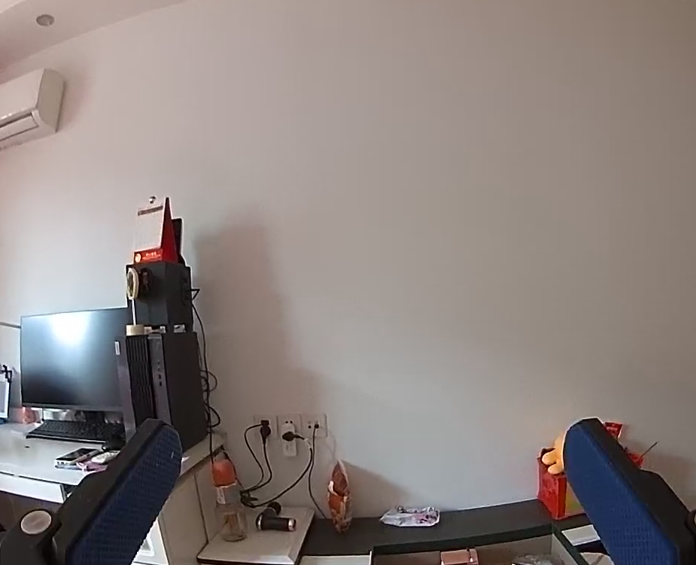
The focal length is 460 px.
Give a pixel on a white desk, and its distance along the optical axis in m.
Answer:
(26, 463), 1.065 m

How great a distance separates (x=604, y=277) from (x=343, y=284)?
37.05 inches

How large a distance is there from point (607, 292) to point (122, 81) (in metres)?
2.157

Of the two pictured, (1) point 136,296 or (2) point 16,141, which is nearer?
(1) point 136,296

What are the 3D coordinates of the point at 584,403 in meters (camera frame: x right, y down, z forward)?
(0.834, 0.429, 1.451)

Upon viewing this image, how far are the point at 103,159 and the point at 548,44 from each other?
1.905m

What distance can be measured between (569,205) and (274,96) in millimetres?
1172

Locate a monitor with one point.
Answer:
(75, 362)

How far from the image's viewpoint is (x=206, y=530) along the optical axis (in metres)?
1.228

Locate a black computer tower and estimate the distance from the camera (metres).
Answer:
(165, 384), 1.235 metres

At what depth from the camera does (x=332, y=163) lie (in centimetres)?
161.1

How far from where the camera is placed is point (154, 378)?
123.4 cm

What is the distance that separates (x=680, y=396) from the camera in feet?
4.639

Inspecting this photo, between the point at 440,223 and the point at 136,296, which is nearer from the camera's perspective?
the point at 136,296

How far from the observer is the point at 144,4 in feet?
5.590

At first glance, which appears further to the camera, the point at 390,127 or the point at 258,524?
the point at 390,127

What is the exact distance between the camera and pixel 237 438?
152.5 centimetres

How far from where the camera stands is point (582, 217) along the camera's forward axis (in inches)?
59.81

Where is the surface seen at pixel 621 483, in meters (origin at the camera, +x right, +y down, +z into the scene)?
(0.054, 0.040, 0.074)

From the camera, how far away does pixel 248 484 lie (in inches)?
59.15
